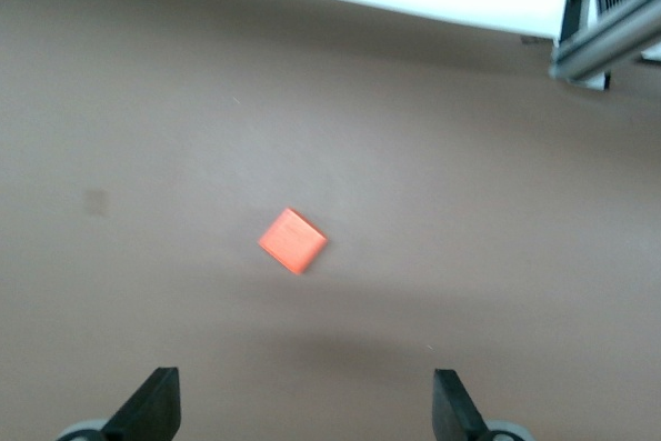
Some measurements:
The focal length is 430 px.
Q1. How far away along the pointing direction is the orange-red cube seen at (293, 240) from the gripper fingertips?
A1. 28 centimeters forward.

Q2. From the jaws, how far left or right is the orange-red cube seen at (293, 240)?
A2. Something like 3 centimeters to the left.

